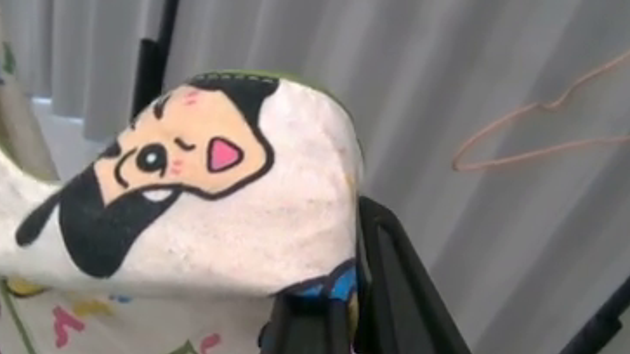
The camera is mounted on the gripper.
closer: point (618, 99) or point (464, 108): Point (618, 99)
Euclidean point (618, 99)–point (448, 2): 38.4 centimetres
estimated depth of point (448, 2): 120.0 centimetres
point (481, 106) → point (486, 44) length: 13.0 centimetres
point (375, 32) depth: 130.2 centimetres
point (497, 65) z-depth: 119.2 centimetres
